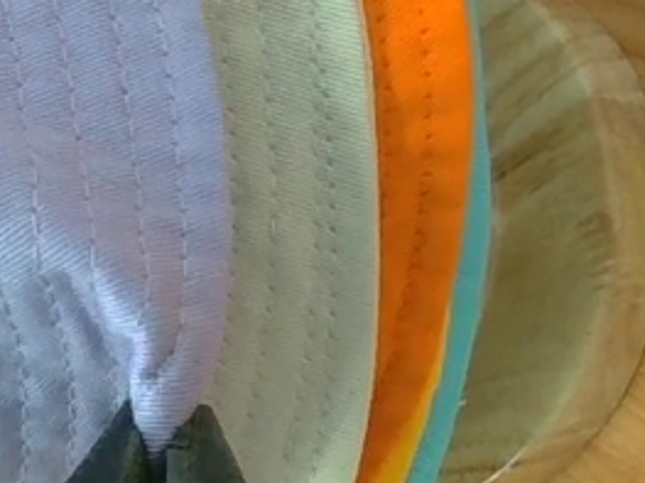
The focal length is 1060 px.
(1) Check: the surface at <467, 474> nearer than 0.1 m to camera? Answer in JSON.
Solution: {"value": false}
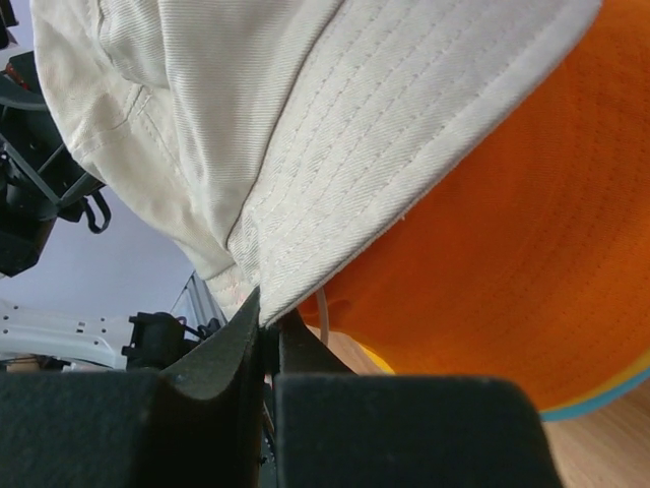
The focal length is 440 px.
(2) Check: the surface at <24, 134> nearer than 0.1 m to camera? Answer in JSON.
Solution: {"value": false}
